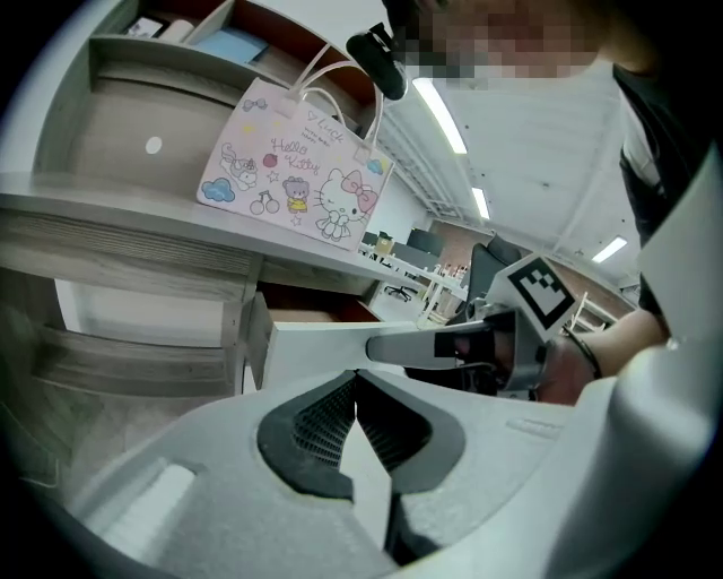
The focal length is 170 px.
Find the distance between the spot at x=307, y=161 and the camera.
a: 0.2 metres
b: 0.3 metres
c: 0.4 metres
b
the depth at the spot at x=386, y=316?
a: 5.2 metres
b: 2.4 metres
b
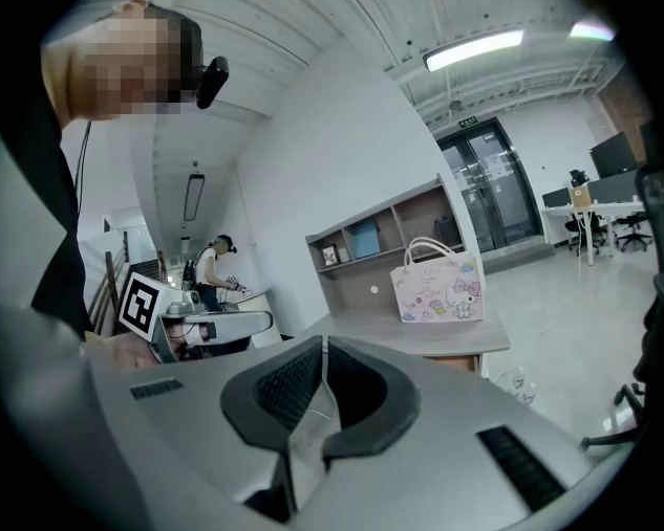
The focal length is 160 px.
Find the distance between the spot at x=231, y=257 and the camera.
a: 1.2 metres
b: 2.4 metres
b
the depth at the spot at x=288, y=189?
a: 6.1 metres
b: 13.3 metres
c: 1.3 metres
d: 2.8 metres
c
